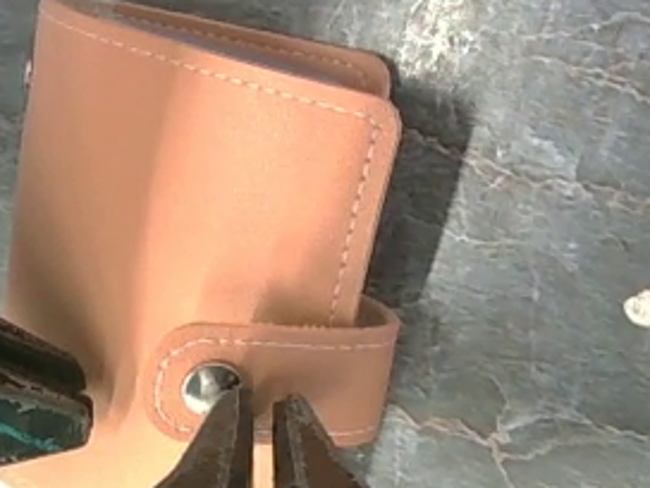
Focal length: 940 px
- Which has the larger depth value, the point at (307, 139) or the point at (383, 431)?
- The point at (383, 431).
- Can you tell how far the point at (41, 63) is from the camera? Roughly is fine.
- 176 mm.
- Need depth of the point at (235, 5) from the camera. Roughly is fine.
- 173 mm.
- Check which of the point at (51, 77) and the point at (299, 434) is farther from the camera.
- The point at (51, 77).
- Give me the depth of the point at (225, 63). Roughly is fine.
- 155 mm.
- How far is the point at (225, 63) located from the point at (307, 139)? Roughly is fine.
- 19 mm.
